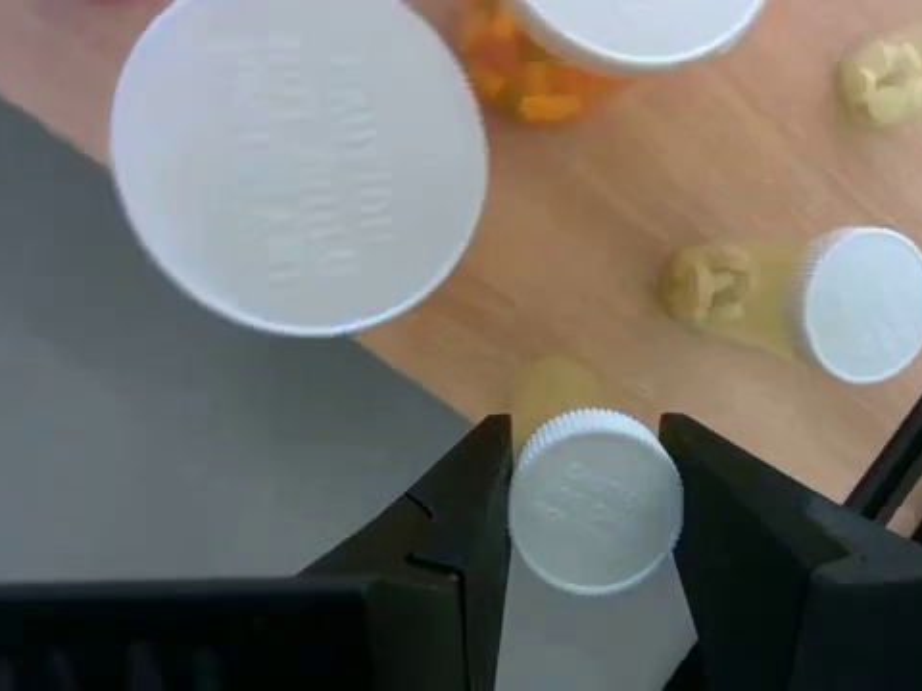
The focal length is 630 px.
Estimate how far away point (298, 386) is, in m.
0.18
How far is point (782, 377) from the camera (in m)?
0.17
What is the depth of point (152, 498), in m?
0.18
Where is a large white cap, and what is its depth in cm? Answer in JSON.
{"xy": [300, 164], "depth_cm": 7.3}
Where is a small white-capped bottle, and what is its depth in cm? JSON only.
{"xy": [592, 503], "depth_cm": 8.7}
